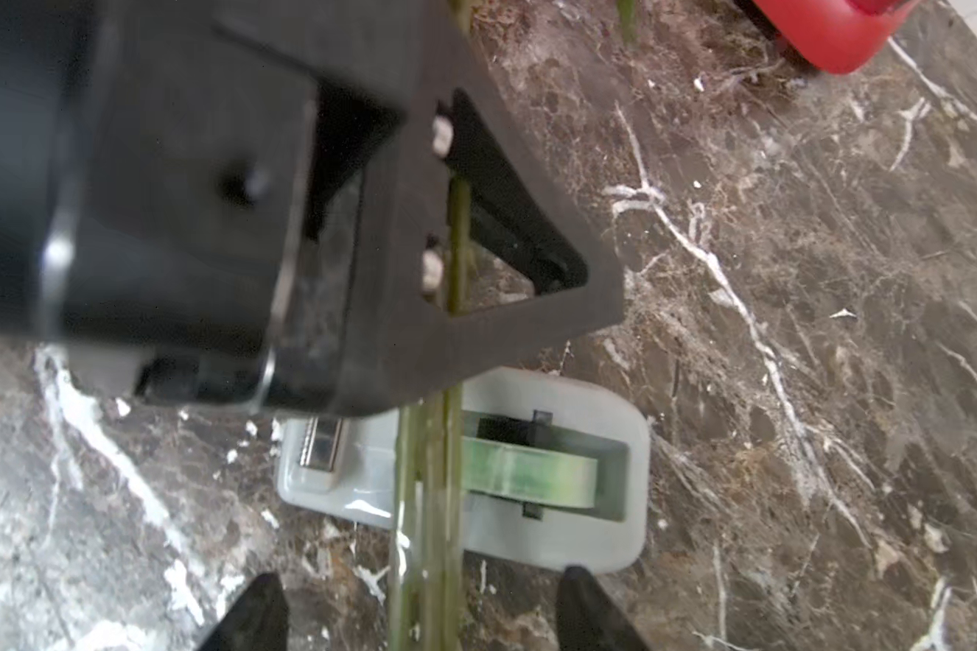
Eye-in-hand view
I'm aiming for the greenish roll: left or right from here?
Right.
